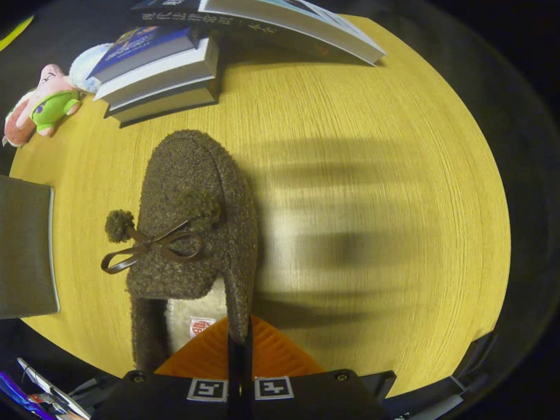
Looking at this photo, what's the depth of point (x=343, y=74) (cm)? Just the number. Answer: 25.1
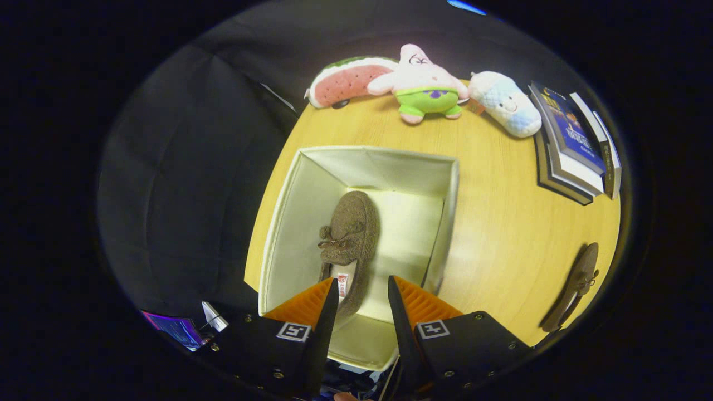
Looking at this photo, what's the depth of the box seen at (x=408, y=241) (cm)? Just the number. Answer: 29.9
